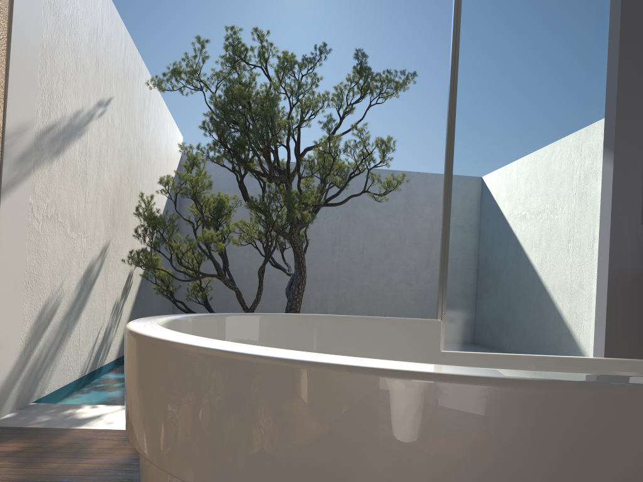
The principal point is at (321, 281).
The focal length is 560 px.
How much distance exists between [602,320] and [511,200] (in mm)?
818

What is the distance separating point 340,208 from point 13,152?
6.32 m

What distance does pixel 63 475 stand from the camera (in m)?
2.13

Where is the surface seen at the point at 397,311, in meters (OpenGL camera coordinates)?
(1.23, -0.49, -8.98)

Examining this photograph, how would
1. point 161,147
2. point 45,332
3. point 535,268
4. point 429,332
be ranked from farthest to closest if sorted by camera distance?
point 161,147 > point 45,332 > point 535,268 > point 429,332

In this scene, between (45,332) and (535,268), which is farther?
(45,332)

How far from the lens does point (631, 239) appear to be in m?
3.02

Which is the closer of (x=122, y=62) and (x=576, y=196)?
(x=576, y=196)

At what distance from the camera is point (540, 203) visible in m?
3.08

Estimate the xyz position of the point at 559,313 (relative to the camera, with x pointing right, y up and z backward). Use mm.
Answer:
(1326, -179, -3090)

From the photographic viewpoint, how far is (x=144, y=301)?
6.43 meters

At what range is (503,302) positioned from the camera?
3054 mm

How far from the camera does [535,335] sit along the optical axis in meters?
3.07

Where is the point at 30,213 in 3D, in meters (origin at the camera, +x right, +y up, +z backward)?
(-1.65, 0.39, -3.14)

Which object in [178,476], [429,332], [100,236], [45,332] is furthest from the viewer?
[100,236]

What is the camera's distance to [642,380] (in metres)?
0.44

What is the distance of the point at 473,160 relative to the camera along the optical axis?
3042 mm

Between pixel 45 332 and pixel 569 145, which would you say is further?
pixel 45 332

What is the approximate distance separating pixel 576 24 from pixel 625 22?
0.24 m

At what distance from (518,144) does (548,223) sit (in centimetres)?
47

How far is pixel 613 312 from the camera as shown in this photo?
118 inches

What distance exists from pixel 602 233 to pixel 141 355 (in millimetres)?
3044

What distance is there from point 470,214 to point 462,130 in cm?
46
